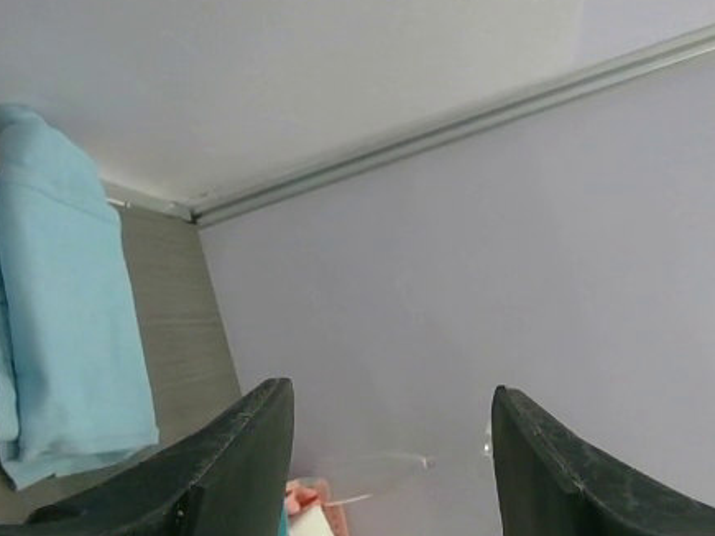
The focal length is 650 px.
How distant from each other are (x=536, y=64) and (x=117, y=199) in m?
0.56

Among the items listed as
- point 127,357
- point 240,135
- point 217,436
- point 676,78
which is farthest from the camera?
point 676,78

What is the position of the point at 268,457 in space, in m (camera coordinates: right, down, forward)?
(-0.016, 0.034, 0.114)

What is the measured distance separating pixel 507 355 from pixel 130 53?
2.032 feet

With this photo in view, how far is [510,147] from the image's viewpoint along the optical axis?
94.1cm

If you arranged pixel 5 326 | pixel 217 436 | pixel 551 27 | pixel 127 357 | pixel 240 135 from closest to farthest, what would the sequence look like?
pixel 217 436
pixel 5 326
pixel 127 357
pixel 551 27
pixel 240 135

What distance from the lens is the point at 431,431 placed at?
93.8 cm

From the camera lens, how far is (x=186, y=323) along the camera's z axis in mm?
868

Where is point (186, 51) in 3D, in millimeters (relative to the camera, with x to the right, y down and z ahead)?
(-151, -191, 597)

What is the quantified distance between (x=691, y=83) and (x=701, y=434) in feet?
1.61

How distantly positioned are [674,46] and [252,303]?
714 millimetres

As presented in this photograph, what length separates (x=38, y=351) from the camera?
1.730 ft

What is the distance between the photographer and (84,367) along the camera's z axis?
1.861 feet

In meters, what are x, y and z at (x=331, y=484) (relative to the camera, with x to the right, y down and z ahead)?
(-0.039, 0.324, 0.944)

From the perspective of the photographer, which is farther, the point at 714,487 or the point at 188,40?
the point at 714,487

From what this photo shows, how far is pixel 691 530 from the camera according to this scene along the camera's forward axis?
0.06 meters

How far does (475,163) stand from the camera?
95.2 centimetres

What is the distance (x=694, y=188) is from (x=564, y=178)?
0.585ft

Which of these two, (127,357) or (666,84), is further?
(666,84)

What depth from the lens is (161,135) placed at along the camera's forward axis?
29.77 inches

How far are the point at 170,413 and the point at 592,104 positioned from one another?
0.71 meters

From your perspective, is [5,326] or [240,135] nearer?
[5,326]

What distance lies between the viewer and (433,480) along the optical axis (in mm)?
931
